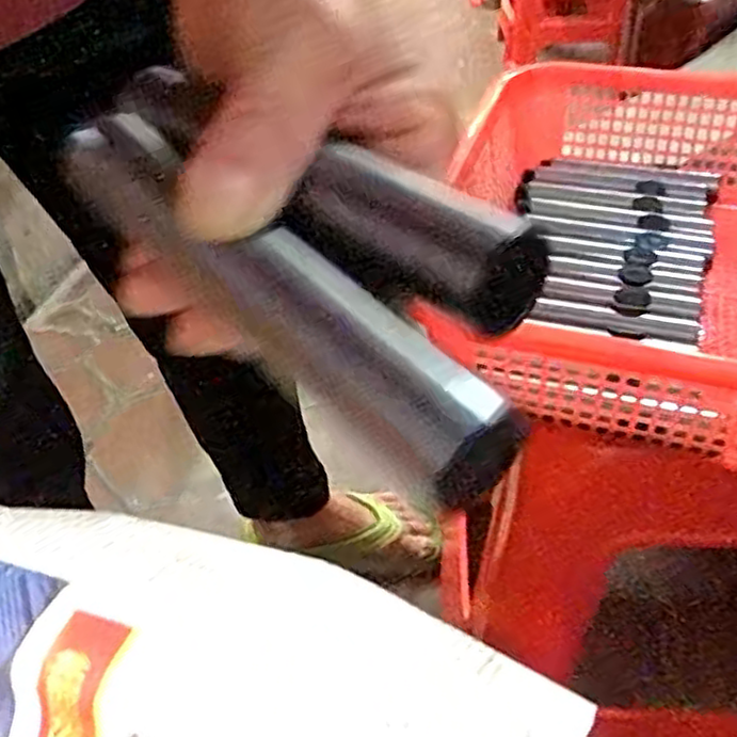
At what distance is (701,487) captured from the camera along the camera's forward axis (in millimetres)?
452

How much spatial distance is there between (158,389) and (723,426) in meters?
1.02

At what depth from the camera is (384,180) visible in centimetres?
17.8

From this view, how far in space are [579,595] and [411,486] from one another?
1.558ft

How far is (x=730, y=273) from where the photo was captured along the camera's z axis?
22.58 inches

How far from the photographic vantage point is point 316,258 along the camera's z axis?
0.17 metres

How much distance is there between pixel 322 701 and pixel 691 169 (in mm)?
592

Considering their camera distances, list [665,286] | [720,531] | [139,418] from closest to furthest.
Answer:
[720,531], [665,286], [139,418]

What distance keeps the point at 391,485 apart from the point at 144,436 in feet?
3.90

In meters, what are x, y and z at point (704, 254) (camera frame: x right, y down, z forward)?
(0.243, -0.083, 0.550)

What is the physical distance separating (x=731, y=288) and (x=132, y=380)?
97.9 cm

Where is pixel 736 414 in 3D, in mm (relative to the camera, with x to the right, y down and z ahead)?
(187, 23, 391)

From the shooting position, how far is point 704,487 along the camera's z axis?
451 mm

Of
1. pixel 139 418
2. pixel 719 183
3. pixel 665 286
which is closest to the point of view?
pixel 665 286

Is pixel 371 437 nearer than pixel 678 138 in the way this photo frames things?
Yes

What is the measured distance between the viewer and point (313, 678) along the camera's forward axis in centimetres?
21.1

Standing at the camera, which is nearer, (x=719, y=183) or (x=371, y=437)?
(x=371, y=437)

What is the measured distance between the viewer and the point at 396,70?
0.632ft

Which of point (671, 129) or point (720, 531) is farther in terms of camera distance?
point (671, 129)

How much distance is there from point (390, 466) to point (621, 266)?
438 mm

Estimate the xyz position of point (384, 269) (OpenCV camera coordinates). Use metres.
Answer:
(0.004, -0.022, 0.172)

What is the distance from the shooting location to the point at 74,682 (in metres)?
0.22

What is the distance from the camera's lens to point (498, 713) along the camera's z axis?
201 mm
